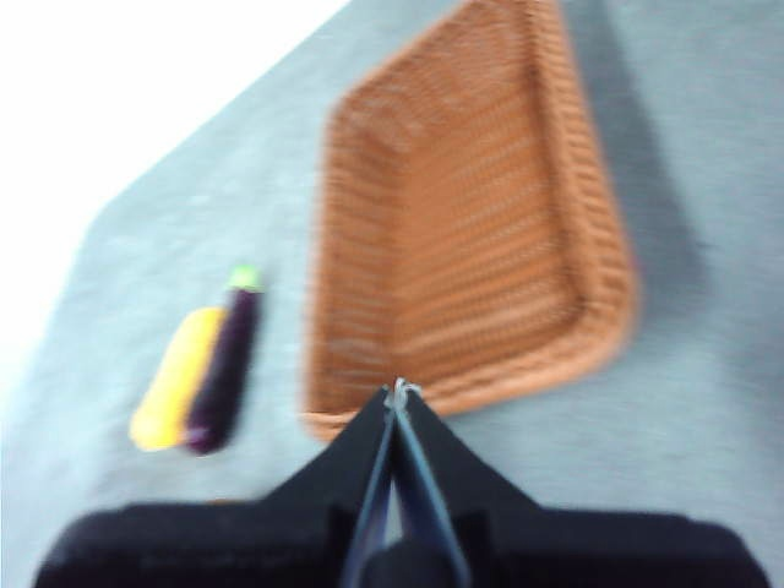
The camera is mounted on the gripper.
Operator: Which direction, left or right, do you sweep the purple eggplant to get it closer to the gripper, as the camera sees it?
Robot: right
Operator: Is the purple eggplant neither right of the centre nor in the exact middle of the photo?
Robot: yes
